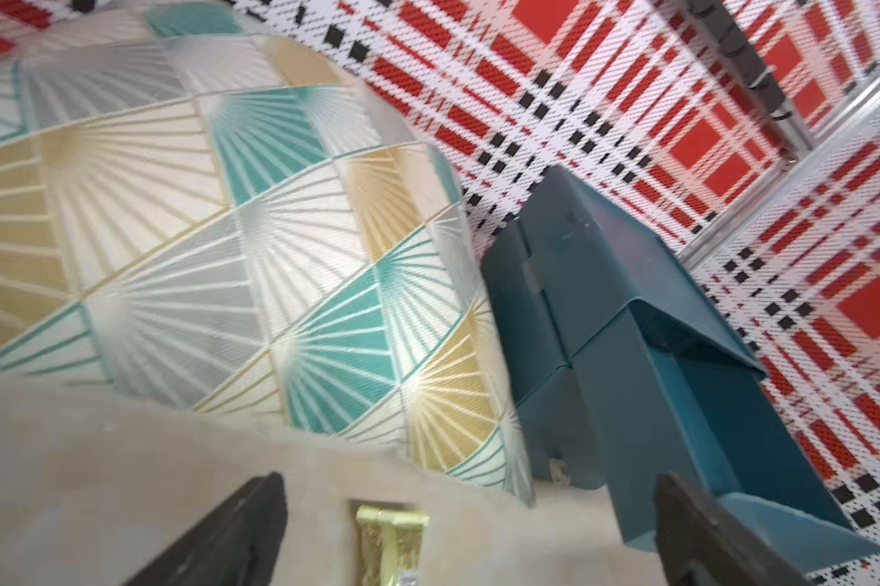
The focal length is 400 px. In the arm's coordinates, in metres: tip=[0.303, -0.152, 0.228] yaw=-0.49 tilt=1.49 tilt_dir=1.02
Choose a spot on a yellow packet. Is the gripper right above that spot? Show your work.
Yellow packet: at (390, 559)
Where the gripper would land: below the image
Offset right in the image ≈ 0.069 m
Offset up in the image ≈ 0.071 m
Image right, in the arm's axes = (cos(yaw), sin(yaw)) = (cos(-0.49), sin(-0.49)) = (0.882, -0.471)
Image up, in the arm's axes = (-sin(yaw), cos(yaw)) = (0.471, 0.882)
Move = offset right · image right + offset up · image up = 0.069 · (0.882, -0.471) + 0.071 · (0.471, 0.882) = (0.094, 0.030) m
Target = tip + move = (0.303, -0.152) + (0.094, 0.030) = (0.397, -0.122) m
Length of the move = √(0.094² + 0.030²) = 0.099 m
Lined up (within 0.02 m)? 0.099 ≥ 0.02, so no
